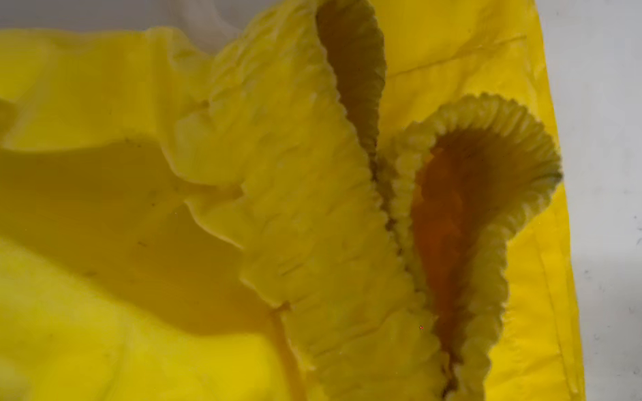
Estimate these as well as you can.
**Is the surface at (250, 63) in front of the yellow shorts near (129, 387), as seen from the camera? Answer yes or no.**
yes

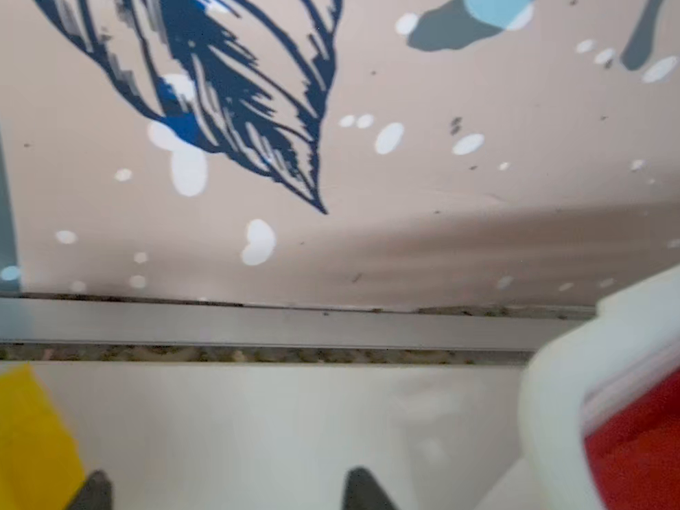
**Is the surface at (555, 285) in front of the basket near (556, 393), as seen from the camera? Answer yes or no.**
no

